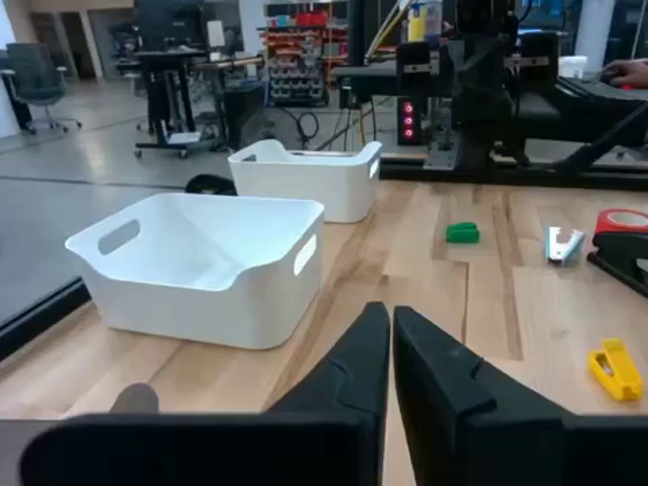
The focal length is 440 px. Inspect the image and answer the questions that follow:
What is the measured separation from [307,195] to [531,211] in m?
0.274

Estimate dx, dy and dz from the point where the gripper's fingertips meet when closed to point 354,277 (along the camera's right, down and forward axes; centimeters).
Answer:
(1.3, 1.3, 31.1)

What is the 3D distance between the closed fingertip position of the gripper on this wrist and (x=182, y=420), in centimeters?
7.8

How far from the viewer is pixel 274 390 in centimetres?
31.3

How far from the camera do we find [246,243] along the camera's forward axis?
18.85 inches

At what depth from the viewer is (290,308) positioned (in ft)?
1.179

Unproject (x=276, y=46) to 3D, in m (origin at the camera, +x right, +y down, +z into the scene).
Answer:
(-0.358, -1.486, 3.337)

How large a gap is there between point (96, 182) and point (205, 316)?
2840 millimetres

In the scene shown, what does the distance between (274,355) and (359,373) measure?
0.284 meters

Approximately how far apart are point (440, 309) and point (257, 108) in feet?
9.886

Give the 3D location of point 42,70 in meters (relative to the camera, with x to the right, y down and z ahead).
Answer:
(-2.234, -1.369, 3.594)

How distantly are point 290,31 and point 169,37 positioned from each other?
0.882m

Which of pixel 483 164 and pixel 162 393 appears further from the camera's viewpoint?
pixel 483 164

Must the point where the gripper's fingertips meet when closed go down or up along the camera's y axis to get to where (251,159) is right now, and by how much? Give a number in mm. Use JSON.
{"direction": "up", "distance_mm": 133}

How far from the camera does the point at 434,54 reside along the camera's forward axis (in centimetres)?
52.2

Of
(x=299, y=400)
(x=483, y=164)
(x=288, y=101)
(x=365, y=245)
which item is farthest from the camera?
(x=288, y=101)

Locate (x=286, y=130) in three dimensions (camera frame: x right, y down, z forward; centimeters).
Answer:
(-24.9, -77.0, 301.7)

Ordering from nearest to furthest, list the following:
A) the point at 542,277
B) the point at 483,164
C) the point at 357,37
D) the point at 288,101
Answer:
the point at 542,277 → the point at 483,164 → the point at 357,37 → the point at 288,101

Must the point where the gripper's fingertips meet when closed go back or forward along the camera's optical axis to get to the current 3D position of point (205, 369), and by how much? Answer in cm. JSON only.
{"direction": "forward", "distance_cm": 22.9}

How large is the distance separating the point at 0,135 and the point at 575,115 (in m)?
4.503

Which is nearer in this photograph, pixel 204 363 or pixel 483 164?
pixel 204 363

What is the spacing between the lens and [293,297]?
0.361 metres

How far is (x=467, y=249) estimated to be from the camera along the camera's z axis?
17.57 inches

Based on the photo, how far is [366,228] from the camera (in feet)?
1.664

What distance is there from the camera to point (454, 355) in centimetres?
7.5

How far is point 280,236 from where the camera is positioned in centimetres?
46.1

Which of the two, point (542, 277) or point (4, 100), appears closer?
point (542, 277)
